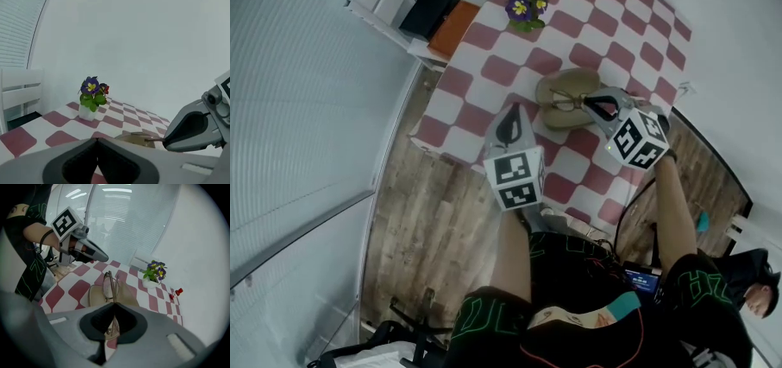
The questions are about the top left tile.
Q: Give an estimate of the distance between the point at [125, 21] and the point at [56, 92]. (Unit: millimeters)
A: About 832 millimeters
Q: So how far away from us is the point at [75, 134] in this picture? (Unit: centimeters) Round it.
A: About 23 centimeters
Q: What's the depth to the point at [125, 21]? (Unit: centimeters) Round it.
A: About 64 centimeters
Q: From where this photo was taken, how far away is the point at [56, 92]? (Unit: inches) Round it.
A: About 30 inches
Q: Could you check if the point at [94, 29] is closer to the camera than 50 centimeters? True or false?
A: False
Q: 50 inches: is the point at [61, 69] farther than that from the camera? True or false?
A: False
